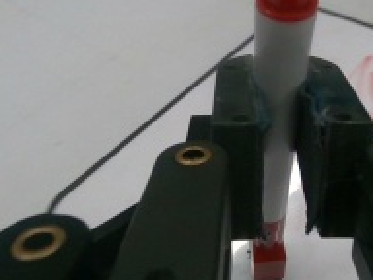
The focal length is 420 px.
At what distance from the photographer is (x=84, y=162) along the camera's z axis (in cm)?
21.7

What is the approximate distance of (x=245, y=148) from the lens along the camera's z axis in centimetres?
8.2

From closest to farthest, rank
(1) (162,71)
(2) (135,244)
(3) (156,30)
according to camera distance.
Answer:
(2) (135,244) → (1) (162,71) → (3) (156,30)

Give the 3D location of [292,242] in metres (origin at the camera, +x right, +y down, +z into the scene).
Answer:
(0.042, 0.040, 0.164)

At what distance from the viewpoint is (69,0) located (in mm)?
326

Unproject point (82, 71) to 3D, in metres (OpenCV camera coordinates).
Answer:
(-0.062, -0.042, 0.266)

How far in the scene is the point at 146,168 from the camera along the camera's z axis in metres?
0.203

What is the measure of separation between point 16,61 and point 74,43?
0.037 m

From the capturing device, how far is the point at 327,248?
0.523 feet

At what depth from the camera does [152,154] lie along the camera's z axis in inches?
8.18

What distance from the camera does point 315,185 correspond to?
86mm

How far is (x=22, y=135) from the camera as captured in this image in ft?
0.781

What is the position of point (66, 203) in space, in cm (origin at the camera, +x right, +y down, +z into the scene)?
(-5.2, 2.8, 19.9)

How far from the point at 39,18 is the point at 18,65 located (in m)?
0.052

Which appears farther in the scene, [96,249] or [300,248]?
[300,248]

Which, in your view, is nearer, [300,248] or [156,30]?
[300,248]

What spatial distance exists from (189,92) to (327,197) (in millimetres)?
156

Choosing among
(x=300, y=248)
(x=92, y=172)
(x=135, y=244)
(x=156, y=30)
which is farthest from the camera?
(x=156, y=30)

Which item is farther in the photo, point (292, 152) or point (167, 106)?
point (167, 106)

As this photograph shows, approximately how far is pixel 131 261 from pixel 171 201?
13mm

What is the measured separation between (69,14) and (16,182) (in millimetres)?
146

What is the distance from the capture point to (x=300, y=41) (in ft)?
0.286

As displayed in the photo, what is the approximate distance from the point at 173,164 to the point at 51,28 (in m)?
0.259
